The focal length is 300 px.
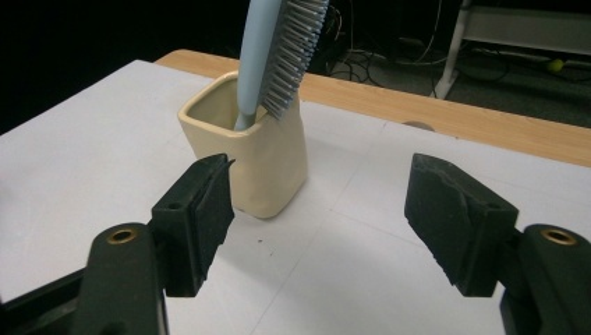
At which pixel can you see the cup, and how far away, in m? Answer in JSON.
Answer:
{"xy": [261, 158], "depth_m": 0.232}

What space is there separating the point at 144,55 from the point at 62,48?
1.112ft

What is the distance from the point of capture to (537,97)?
4.674 feet

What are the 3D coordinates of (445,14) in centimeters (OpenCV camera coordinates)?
(69.4, -70.6, 137.9)

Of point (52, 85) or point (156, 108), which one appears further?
point (52, 85)

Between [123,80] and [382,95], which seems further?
[123,80]

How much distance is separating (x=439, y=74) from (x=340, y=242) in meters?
1.660

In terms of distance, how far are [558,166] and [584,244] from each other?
0.300 metres

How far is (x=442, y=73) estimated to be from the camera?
64.25 inches

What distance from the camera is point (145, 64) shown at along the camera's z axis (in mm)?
577

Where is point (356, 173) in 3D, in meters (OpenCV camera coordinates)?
(0.065, 0.006, 0.317)

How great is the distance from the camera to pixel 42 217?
0.329 m

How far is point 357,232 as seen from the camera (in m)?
0.266

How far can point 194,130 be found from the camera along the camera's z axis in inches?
9.15

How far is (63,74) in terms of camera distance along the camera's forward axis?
3.428 ft

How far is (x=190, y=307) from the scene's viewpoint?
0.239 meters

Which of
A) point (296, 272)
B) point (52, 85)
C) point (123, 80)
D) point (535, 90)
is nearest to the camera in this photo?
point (296, 272)
